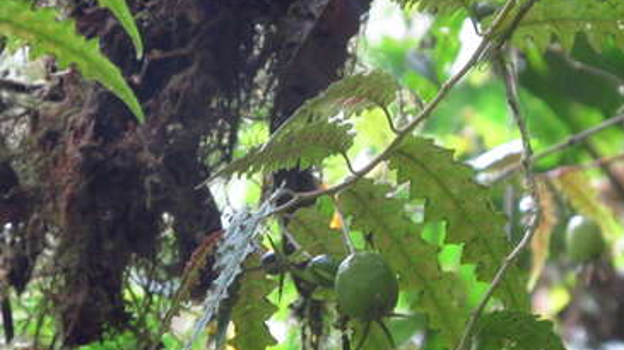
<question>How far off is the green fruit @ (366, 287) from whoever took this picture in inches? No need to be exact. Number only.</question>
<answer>21</answer>
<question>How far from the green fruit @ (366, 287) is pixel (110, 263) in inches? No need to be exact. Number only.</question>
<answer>5</answer>
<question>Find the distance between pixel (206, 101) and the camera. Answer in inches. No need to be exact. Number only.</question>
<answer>25</answer>
